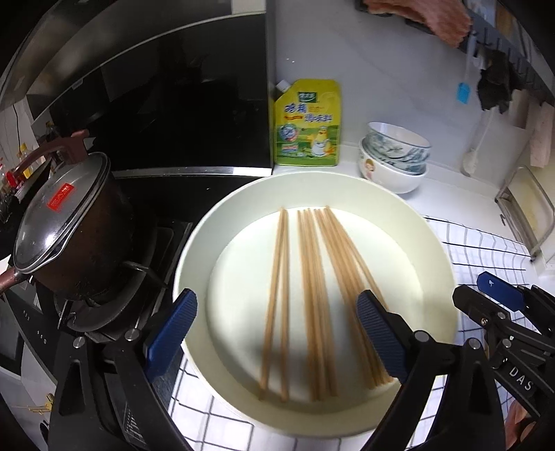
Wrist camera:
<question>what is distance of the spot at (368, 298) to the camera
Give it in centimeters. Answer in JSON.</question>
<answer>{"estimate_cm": 9.9}</answer>
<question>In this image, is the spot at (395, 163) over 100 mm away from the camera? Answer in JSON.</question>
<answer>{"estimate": true}</answer>
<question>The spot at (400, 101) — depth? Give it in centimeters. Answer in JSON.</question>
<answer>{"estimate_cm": 30.1}</answer>
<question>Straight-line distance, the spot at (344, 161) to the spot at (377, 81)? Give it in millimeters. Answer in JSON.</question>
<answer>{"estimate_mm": 189}</answer>
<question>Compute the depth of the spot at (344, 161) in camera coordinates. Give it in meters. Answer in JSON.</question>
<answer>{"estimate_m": 0.418}</answer>
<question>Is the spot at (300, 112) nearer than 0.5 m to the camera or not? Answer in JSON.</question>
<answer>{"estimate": true}</answer>
